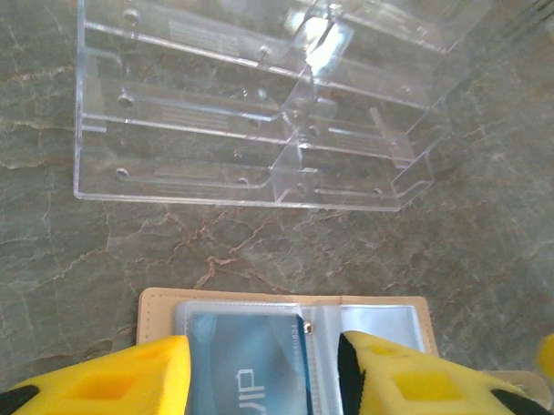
**My fingers need to get to the blue credit card seen at (251,391). Left or right, up or down, forward or back, by how much each?**
left: 0.004 metres, down: 0.050 metres, forward: 0.027 metres

